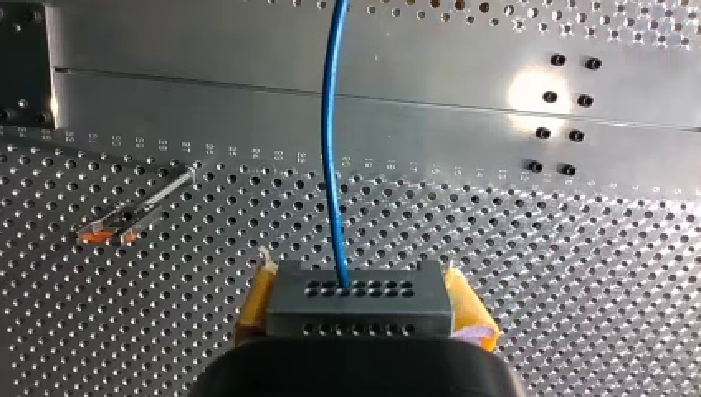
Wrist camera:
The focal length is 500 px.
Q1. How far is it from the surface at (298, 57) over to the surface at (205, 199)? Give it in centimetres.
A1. 15.1 cm

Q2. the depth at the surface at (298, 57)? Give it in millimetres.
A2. 412 mm

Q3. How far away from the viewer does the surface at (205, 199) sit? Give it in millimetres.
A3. 451 mm

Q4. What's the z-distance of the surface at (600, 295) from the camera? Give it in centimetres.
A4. 48.1 cm

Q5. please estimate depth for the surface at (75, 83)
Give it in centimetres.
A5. 41.7 cm

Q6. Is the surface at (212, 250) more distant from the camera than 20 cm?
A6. Yes

